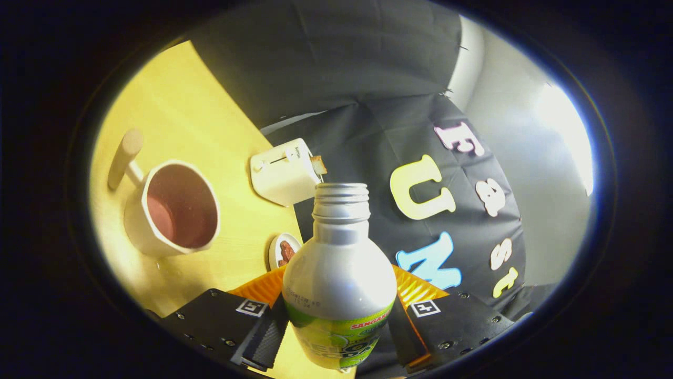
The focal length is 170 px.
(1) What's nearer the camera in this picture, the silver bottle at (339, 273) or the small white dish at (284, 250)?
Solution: silver bottle
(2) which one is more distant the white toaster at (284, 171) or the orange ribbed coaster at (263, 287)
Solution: white toaster
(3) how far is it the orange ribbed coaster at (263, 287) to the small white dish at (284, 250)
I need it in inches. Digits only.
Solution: 11.6
